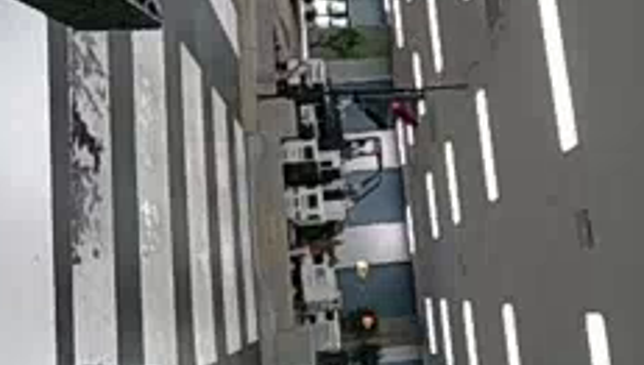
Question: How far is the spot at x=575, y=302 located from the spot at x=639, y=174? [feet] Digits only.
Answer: 4.8

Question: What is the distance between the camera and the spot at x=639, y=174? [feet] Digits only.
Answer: 10.6

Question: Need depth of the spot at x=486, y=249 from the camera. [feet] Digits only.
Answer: 23.3

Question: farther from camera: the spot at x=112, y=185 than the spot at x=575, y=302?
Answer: Nope

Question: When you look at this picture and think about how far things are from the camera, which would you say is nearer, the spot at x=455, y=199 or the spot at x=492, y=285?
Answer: spot at x=492, y=285

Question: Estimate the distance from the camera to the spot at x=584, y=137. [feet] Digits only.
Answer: 13.0

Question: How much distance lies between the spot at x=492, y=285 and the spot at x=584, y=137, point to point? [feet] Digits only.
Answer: 10.9

